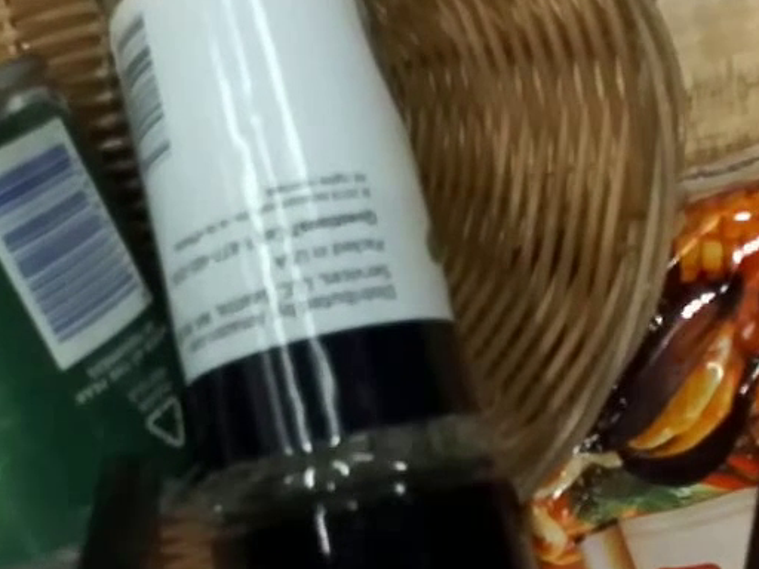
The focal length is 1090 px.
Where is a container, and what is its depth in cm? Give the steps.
Location: (359, 498)
Endpoints: (165, 281), (428, 220)
Size in pixels = sqrt((428 - 165)^2 + (281 - 220)^2) = 270 px
Physical size: about 4.1 cm
Distance = focal length * physical size / size in pixels = 1090 * 4.1 / 270 = 16.6 cm
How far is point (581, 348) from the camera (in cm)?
19.5
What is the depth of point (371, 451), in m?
0.154
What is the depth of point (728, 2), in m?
0.230
